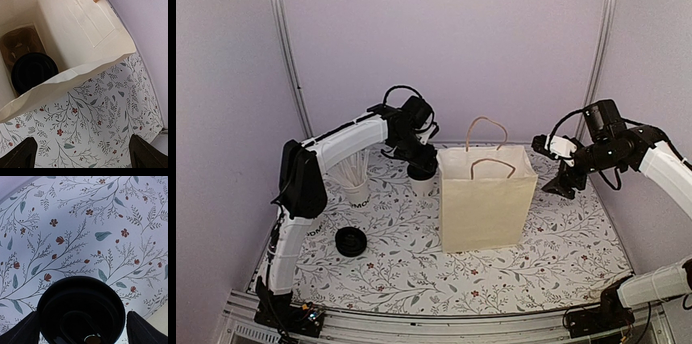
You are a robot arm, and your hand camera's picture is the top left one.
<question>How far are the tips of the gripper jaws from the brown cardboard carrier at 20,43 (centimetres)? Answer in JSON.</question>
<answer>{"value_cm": 31.2}</answer>
